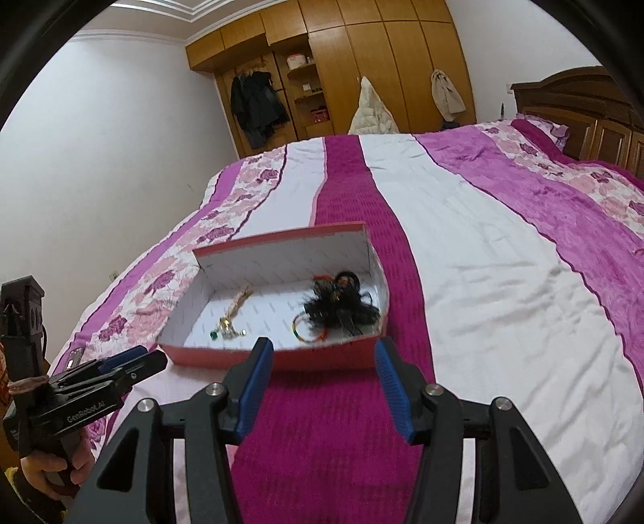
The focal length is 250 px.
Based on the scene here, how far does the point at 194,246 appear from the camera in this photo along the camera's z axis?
601 millimetres

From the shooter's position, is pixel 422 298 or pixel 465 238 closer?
pixel 422 298

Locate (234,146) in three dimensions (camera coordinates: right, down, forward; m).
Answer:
(-1.194, -1.811, 2.842)

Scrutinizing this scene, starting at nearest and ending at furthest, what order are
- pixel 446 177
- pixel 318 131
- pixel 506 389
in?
pixel 506 389 < pixel 446 177 < pixel 318 131

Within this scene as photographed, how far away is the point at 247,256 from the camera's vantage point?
356mm

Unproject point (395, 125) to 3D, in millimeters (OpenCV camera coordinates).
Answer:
(739, -1545, 2054)

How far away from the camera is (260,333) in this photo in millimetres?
298

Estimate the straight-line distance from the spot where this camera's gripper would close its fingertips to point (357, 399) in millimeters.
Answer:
107

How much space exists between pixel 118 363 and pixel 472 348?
0.339m

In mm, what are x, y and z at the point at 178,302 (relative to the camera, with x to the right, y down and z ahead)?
(-205, 32, 311)

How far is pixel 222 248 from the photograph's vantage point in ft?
1.141

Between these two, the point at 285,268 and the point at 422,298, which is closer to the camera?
the point at 422,298

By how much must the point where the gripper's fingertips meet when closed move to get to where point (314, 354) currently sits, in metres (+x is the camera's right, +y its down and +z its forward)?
(-0.008, 0.030, 0.087)

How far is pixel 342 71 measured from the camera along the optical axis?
1788mm

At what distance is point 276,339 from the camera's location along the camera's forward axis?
0.286 m

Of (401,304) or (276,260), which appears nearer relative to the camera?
(401,304)

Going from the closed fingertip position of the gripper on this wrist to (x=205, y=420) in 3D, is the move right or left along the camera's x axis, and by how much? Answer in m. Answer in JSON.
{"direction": "left", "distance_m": 0.036}

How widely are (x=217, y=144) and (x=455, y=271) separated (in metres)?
3.094

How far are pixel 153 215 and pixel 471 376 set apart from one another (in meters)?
2.214

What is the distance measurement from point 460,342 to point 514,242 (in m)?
0.247

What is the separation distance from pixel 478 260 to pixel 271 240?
0.299 meters

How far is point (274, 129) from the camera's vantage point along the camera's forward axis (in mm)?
2667

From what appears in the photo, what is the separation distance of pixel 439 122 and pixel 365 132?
83.5 cm

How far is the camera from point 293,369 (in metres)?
0.238

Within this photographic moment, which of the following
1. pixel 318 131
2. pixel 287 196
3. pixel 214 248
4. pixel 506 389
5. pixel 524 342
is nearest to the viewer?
pixel 506 389

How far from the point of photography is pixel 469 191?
0.523m

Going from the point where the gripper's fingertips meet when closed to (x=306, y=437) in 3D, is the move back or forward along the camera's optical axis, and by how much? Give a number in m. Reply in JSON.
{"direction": "forward", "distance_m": 0.052}
